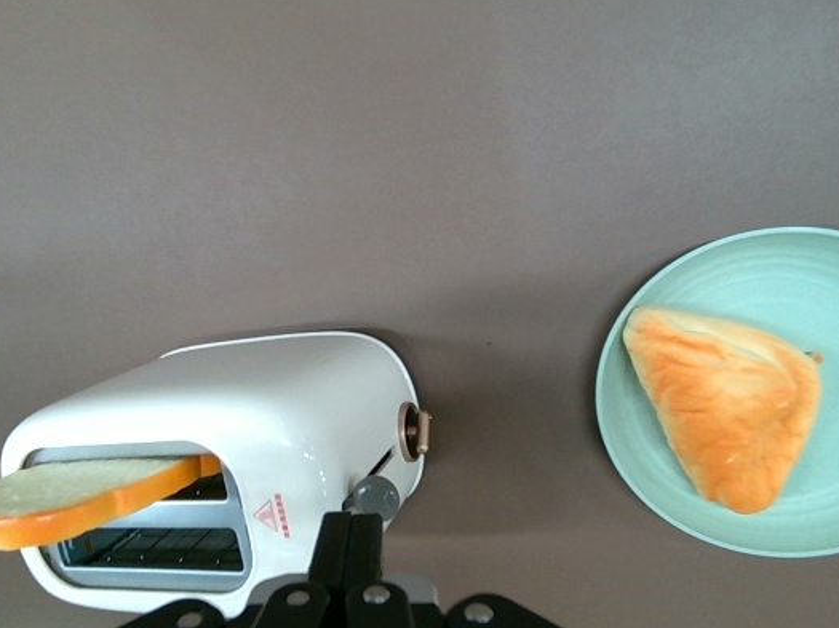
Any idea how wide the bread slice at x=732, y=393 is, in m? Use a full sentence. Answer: To grasp the bread slice at x=732, y=393, the gripper must open about 0.108 m.
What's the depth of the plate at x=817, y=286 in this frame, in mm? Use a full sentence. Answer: The depth of the plate at x=817, y=286 is 346 mm.
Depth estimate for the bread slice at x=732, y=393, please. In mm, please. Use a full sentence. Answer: From where the picture was taken, the bread slice at x=732, y=393 is about 334 mm away.
